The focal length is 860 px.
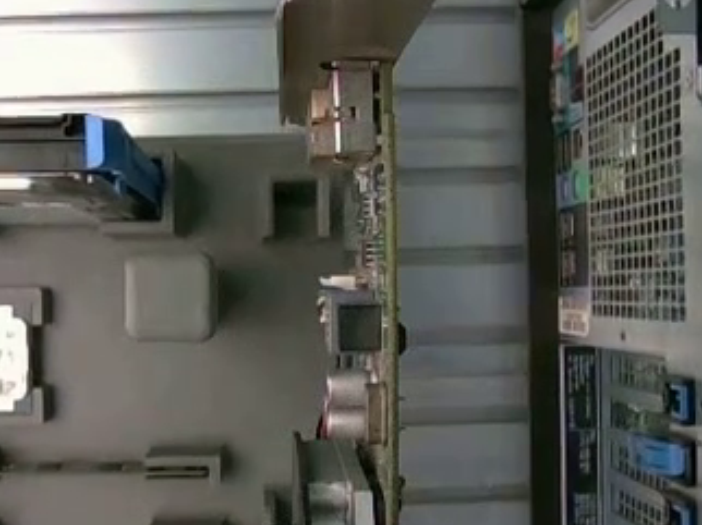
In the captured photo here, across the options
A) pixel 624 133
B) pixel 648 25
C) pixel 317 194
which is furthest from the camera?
pixel 317 194

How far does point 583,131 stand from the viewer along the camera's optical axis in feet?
1.255

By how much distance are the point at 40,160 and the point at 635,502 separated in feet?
0.935

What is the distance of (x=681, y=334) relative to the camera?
0.966 ft

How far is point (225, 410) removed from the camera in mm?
411

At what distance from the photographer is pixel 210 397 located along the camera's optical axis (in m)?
0.411

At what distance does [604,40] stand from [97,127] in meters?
0.212

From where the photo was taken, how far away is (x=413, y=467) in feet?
1.388

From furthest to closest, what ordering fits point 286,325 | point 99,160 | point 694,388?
point 286,325 > point 694,388 > point 99,160

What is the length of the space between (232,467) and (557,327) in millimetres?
169

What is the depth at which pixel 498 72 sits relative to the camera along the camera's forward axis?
16.94 inches

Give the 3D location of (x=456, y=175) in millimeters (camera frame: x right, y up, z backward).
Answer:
(51, 42, -428)

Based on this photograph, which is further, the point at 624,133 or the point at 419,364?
the point at 419,364

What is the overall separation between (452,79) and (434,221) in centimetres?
7.0

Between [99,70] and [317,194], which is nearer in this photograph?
[317,194]

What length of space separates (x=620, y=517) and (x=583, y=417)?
49mm

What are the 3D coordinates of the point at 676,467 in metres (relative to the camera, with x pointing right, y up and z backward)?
(0.109, -0.069, -0.290)

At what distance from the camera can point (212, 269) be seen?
27.9 cm

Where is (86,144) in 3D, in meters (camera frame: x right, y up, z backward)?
(-0.082, 0.036, -0.264)

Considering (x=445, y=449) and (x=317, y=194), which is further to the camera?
(x=445, y=449)

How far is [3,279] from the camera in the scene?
401 millimetres

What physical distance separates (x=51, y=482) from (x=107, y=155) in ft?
0.687

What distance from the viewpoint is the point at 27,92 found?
0.415 meters
